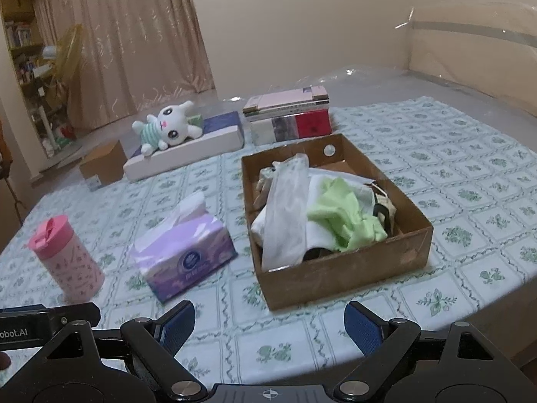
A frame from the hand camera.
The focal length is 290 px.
[request] Depth to the white plush bunny, please.
[reply] 71.8 cm
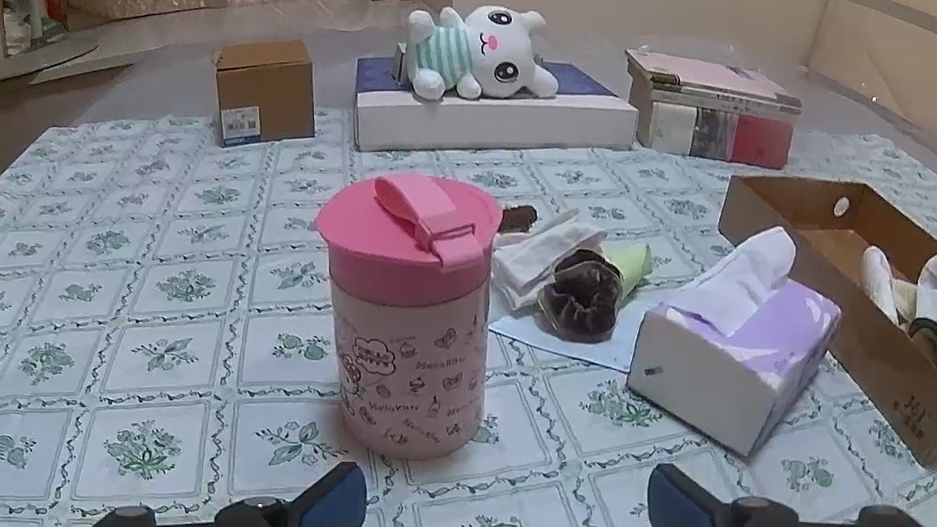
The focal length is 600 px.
[request] Depth to the table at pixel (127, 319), please.
[reply] 38.2 cm
